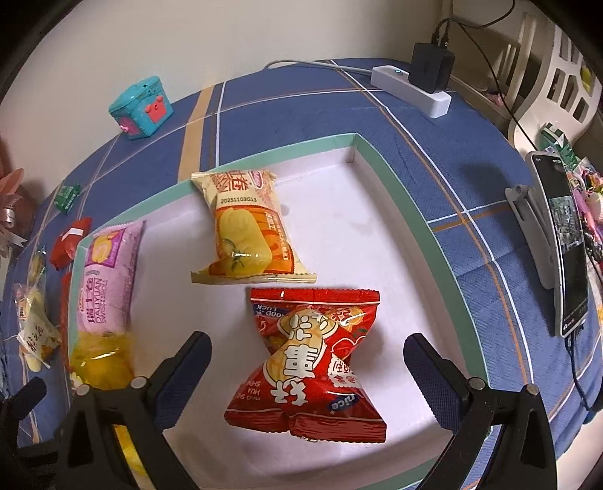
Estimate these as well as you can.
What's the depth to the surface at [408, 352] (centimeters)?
10.0 cm
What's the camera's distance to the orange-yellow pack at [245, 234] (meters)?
0.120 m
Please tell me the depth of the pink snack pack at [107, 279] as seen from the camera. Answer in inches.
5.1 in
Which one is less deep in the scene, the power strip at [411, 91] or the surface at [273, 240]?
the surface at [273, 240]
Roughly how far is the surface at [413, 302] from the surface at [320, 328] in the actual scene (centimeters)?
7.3 cm
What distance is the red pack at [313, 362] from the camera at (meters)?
0.088 m
